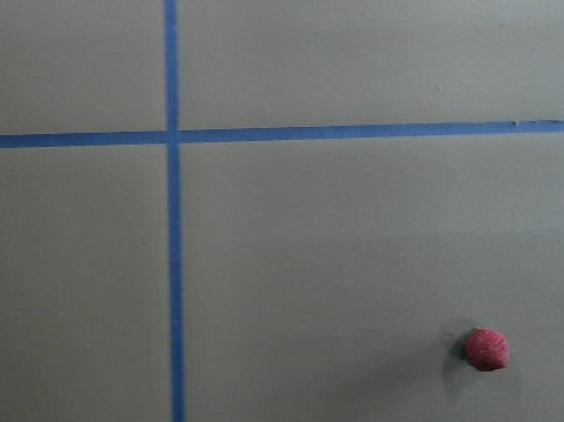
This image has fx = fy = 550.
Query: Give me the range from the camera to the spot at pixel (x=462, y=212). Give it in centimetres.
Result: Around 43.0 cm.
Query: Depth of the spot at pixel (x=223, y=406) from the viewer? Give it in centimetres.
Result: Roughly 40.9 cm.
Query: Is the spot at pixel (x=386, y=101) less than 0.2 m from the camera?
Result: nope
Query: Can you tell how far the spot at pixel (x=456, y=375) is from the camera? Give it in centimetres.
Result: 42.4 cm.
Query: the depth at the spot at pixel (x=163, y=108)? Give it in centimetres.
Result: The camera is 41.4 cm from the spot at pixel (x=163, y=108).
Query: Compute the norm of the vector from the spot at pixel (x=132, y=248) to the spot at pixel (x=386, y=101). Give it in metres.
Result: They're about 0.225 m apart.
